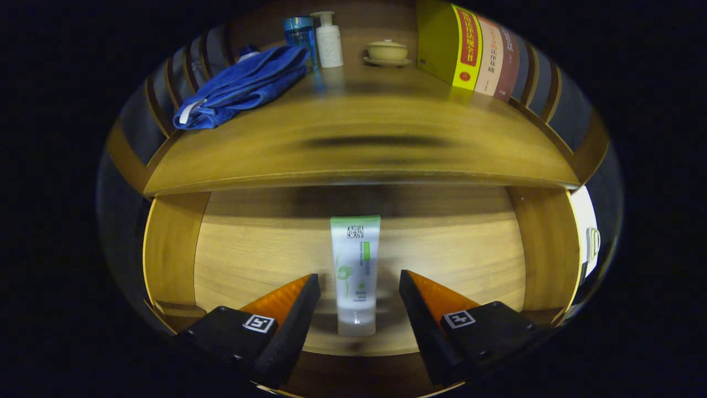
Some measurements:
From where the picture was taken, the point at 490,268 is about 15.8 centimeters away.
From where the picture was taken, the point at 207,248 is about 17.9 centimeters away.
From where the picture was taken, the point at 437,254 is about 17.3 centimeters away.
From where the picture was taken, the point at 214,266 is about 16.7 centimeters away.
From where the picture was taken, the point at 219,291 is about 15.1 centimeters away.
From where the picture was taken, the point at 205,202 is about 21.6 centimeters away.
